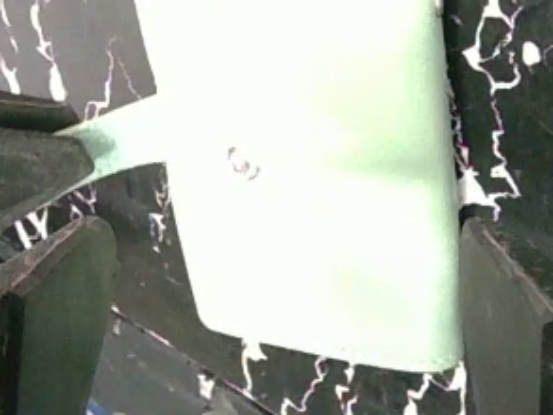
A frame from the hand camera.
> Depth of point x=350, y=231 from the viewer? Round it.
In camera coordinates, point x=350, y=231 has a depth of 20 cm.
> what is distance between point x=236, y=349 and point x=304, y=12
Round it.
The vector from point x=236, y=349 to point x=304, y=12 has a length of 14 cm.
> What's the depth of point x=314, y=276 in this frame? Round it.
From the viewpoint of this photo, point x=314, y=276 is 21 cm away.
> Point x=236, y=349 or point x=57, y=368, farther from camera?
Between point x=236, y=349 and point x=57, y=368, the object deeper in the scene is point x=236, y=349.
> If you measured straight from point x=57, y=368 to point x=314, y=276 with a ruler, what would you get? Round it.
The actual distance between point x=57, y=368 and point x=314, y=276 is close to 10 cm.
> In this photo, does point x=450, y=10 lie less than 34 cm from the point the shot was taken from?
yes
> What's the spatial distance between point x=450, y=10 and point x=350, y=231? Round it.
A string stretched from point x=450, y=10 to point x=350, y=231 would measure 6 cm.
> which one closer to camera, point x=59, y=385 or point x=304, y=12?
Comparing point x=59, y=385 with point x=304, y=12, the nearer to the camera is point x=59, y=385.
